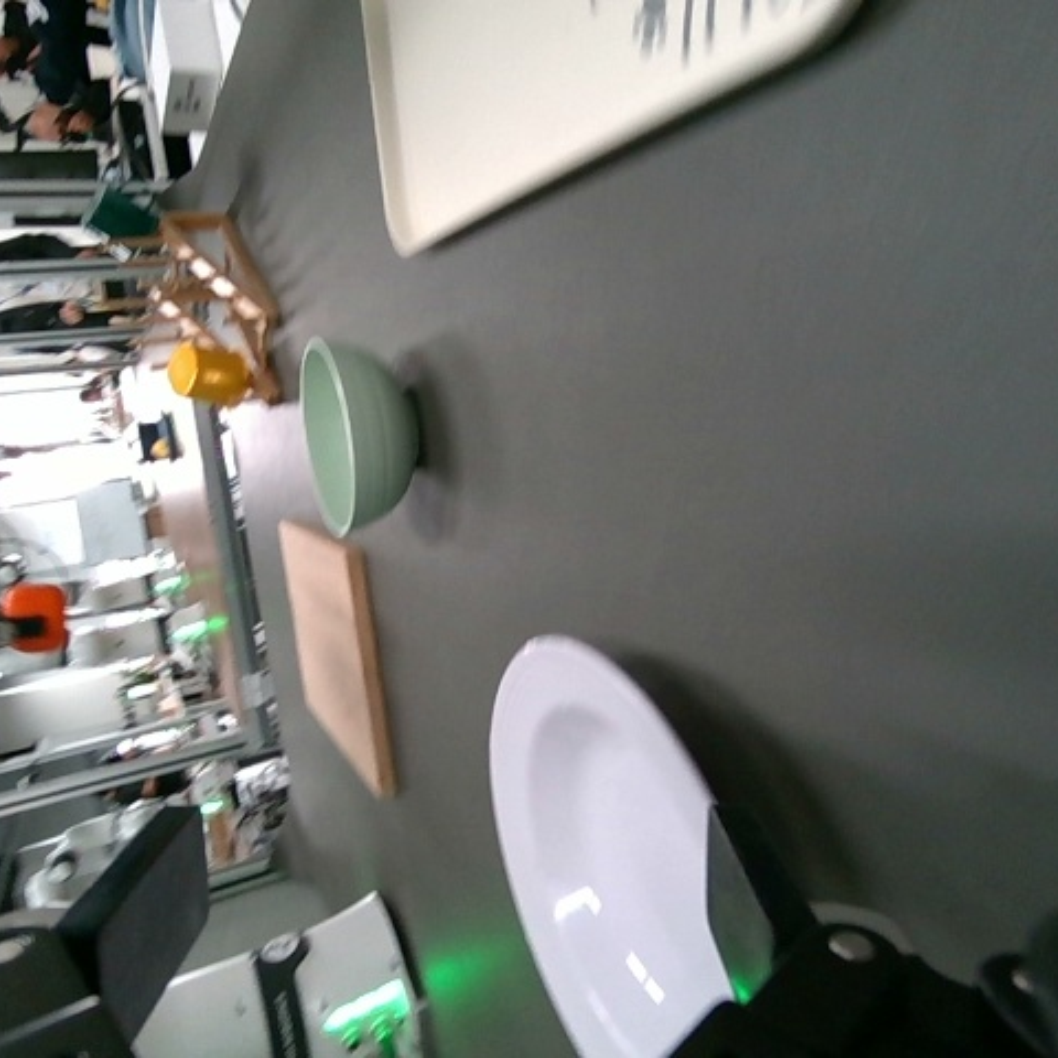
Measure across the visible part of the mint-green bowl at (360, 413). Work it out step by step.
Real span ≈ 11.2 cm
Opposite edges: (346, 347), (378, 516)
Span in the image = √((378 - 346)² + (516 - 347)²) = 172 px
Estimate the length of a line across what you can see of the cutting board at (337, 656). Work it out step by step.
Real span ≈ 24.8 cm
Opposite edges: (320, 531), (353, 767)
Span in the image = √((353 - 320)² + (767 - 531)²) = 238 px
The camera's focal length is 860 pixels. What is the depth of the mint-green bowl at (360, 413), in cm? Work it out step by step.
Depth = focal length × real span / span in the image = 860 × 11.2 / 172 = 56.0 cm
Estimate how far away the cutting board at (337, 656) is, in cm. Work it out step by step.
Depth = focal length × real span / span in the image = 860 × 24.8 / 238 = 89.6 cm
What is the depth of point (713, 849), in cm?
14.2
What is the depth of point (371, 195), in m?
0.592
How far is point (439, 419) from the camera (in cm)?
54.3
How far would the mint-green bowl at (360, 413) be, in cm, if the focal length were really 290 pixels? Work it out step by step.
Depth = focal length × real span / span in the image = 290 × 11.2 / 172 = 18.9 cm
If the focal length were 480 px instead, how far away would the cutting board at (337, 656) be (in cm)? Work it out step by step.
Depth = focal length × real span / span in the image = 480 × 24.8 / 238 = 50.0 cm
